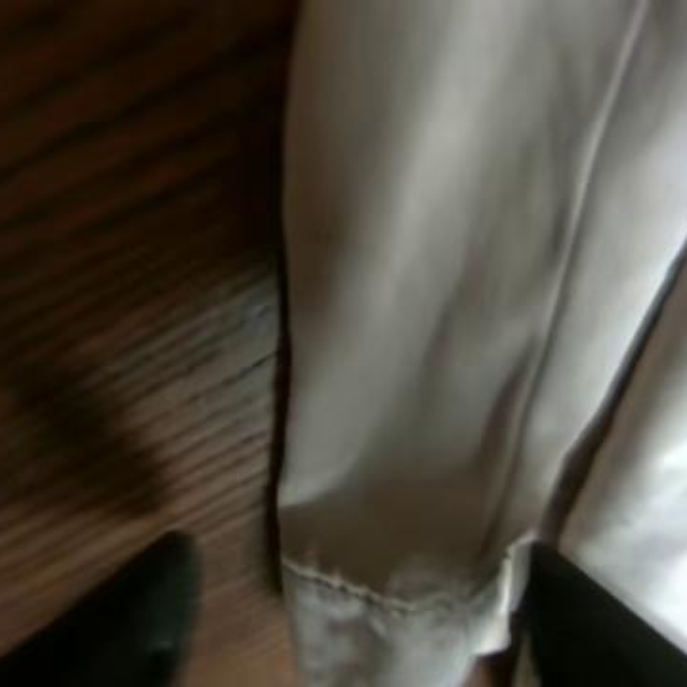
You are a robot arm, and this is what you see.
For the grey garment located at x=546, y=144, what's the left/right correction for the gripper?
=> Close to 0.9 in right.
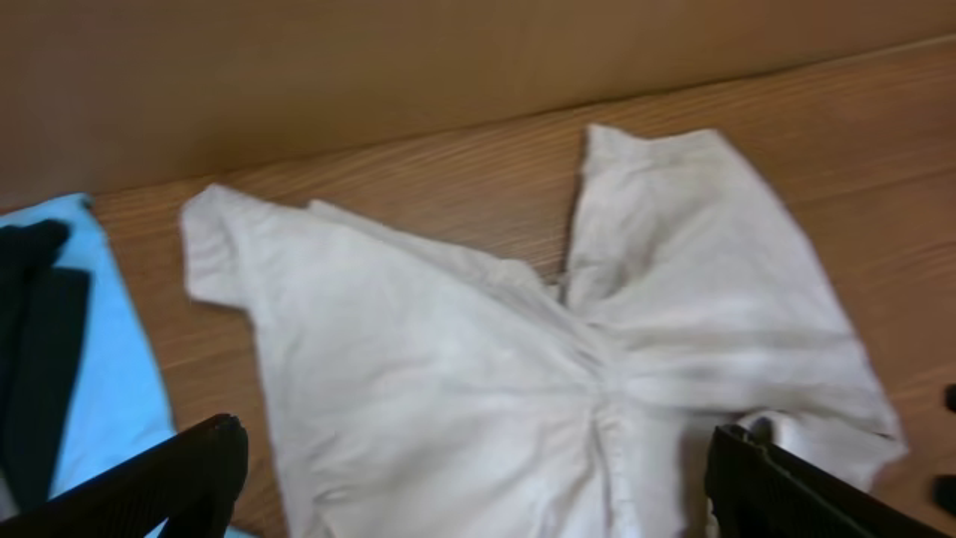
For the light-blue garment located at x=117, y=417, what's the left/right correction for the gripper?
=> Close to 11.0 in left.
